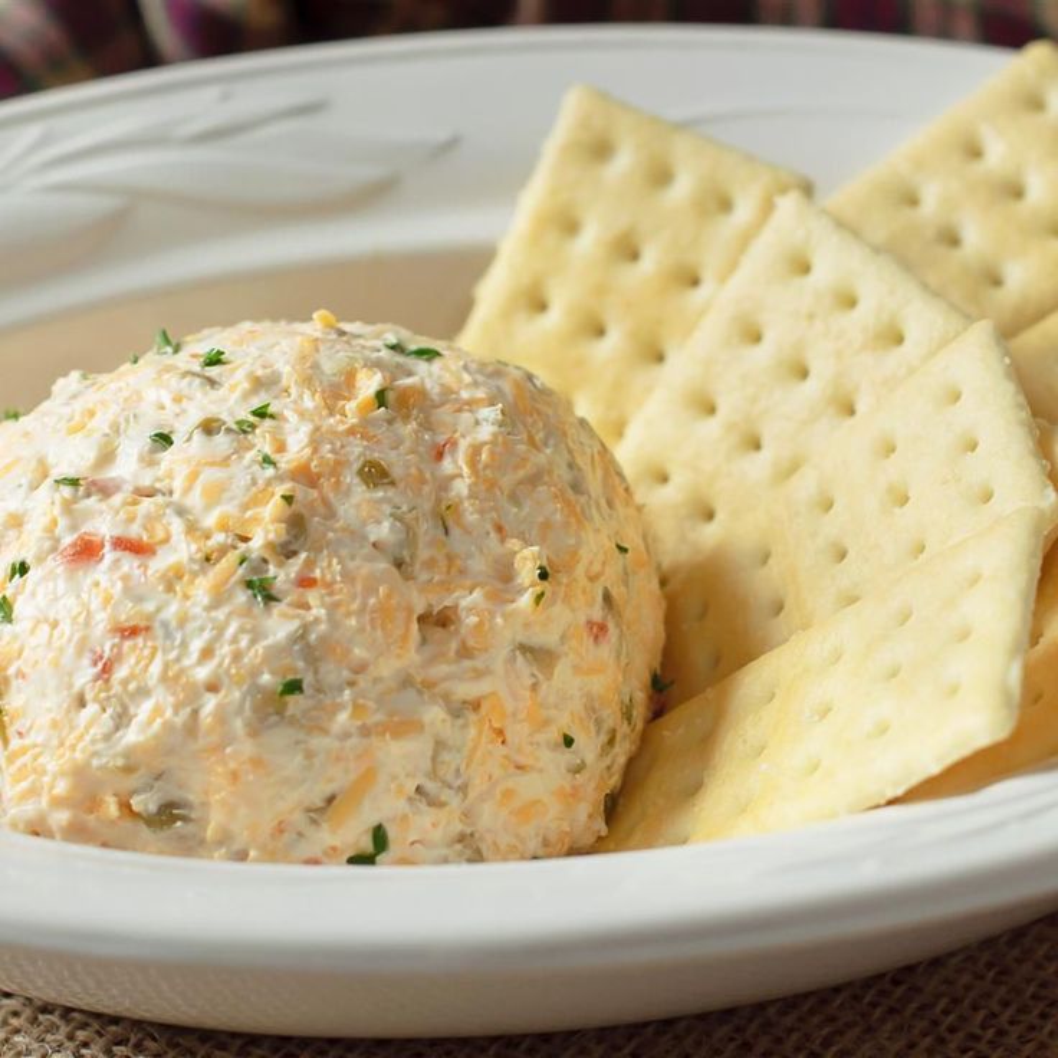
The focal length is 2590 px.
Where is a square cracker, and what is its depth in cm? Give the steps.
Location: (764, 421)
Opposite edges: (673, 697), (845, 232)
Size in pixels = sqrt((845 - 673)**2 + (697 - 232)**2) = 496 px
True size ~ 5.7 cm
Distance = focal length * true size / size in pixels = 2590 * 5.7 / 496 = 29.8 cm
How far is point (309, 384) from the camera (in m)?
0.266
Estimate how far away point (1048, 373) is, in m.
0.289
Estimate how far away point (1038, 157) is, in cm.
32.1
